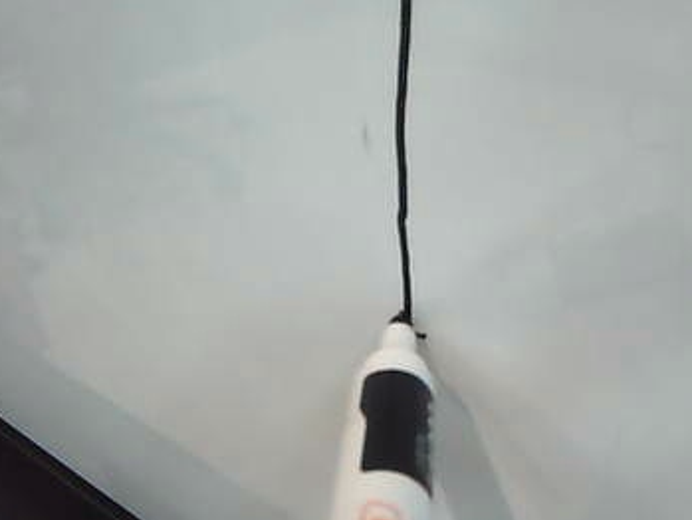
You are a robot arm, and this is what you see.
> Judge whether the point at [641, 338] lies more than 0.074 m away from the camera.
Yes
